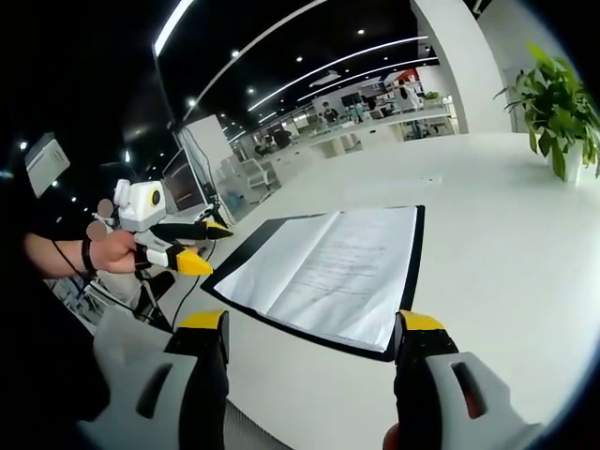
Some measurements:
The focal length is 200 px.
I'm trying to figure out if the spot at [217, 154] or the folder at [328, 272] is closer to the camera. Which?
The folder at [328, 272]
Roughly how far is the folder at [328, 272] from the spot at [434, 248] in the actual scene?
0.17 m
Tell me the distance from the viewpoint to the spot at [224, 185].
4.06 m
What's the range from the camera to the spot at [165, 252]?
0.20 m
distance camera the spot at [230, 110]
4.21 m
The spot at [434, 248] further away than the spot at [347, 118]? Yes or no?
No
